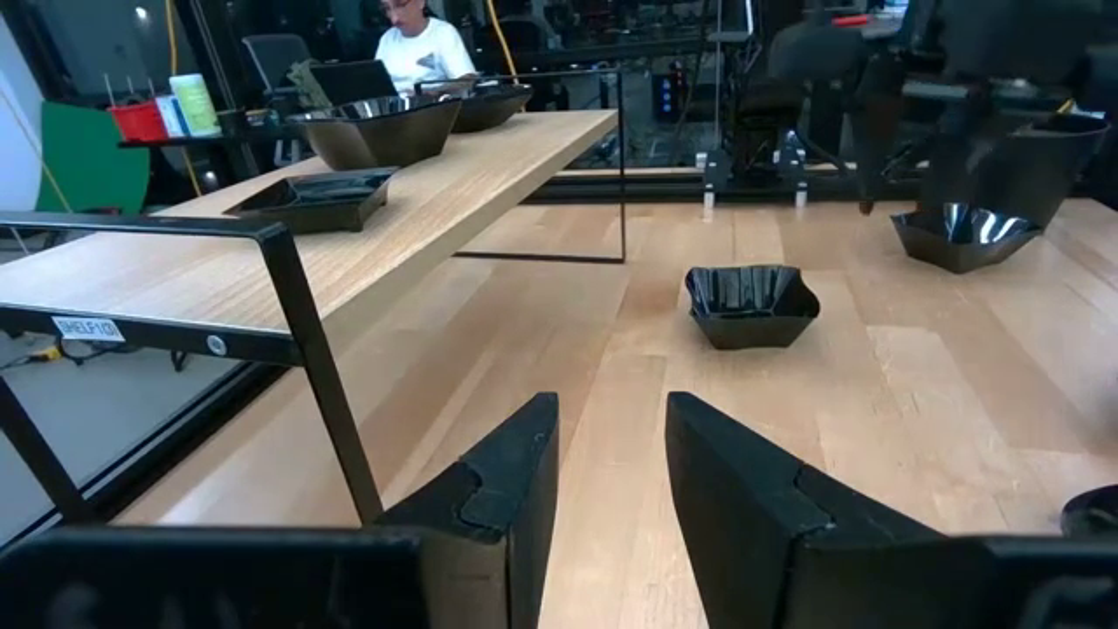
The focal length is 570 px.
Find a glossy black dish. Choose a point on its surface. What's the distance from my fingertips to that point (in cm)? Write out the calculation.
Where the fingertips would meet: pixel (617, 418), depth ≈ 11.0 cm
Glossy black dish: pixel (755, 304), depth ≈ 41.6 cm
Ahead = object depth - fingertip depth = 41.6 - 11.0 = 30.6 cm
Right of the fingertips ≈ 13.0 cm
Down from the fingertips ≈ -3.0 cm
Distance = √(ahead² + right² + down²) = √(30.6² + 13.0² + (-3.0)²) = 33.4 cm
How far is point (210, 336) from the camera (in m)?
0.183
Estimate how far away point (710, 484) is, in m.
0.084
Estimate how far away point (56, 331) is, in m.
0.208
